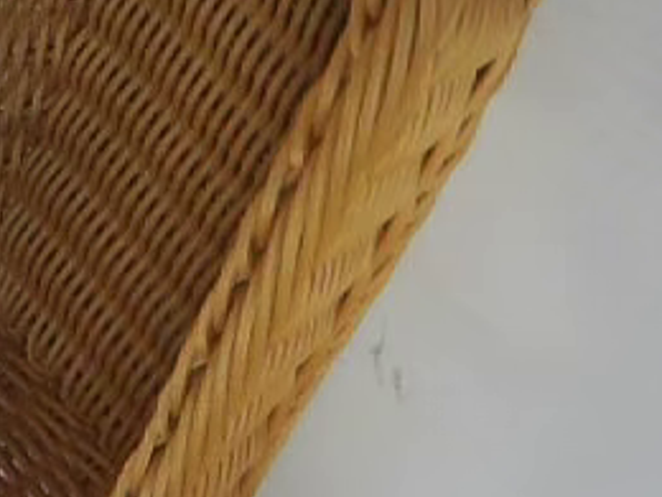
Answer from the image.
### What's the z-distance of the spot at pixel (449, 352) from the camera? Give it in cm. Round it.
It's about 32 centimeters away.

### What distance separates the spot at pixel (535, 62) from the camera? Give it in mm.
The depth is 294 millimeters.

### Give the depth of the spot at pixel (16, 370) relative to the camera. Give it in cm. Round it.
Its depth is about 41 centimeters.

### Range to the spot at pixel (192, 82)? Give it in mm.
358 millimeters or so.

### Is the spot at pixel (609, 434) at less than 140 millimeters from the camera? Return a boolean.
false

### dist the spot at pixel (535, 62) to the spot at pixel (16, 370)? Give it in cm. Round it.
About 20 centimeters apart.

